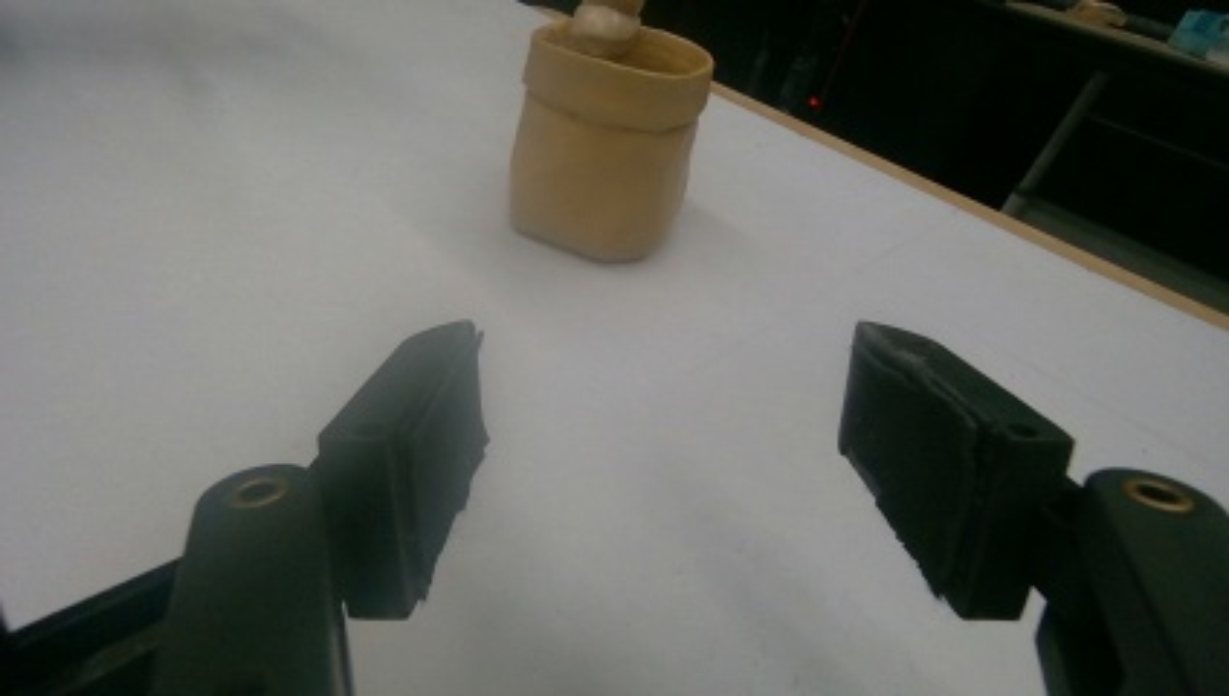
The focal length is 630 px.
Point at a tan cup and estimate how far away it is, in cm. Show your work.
Location: (613, 111)
Edge pixels: (575, 251), (621, 60)
Size in the image = √((621 - 575)² + (251 - 60)²) = 196 px
Physical size ≈ 7.4 cm
Distance = focal length · physical size / size in the image = 630 · 7.4 / 196 = 23.8 cm
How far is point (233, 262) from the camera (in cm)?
21.3
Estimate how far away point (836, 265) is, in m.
0.303
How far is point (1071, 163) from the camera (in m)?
1.359
